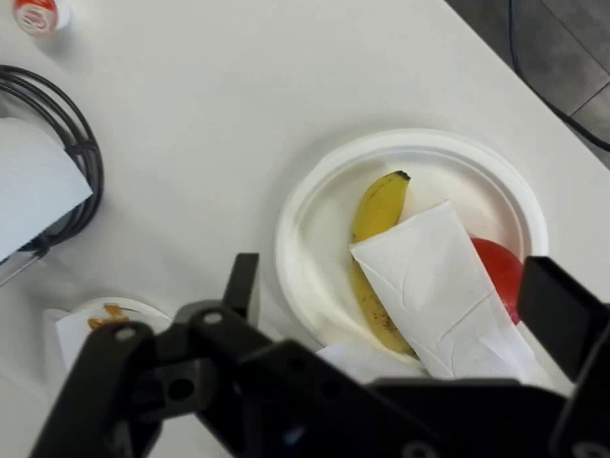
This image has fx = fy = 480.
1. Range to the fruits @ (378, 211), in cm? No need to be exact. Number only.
38
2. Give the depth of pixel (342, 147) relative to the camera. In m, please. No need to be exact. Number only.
0.38
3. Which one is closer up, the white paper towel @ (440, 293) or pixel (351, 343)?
white paper towel @ (440, 293)
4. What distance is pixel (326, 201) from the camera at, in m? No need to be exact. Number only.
0.42
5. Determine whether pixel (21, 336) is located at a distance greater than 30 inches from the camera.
No
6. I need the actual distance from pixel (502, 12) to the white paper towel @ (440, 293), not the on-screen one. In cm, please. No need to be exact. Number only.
96
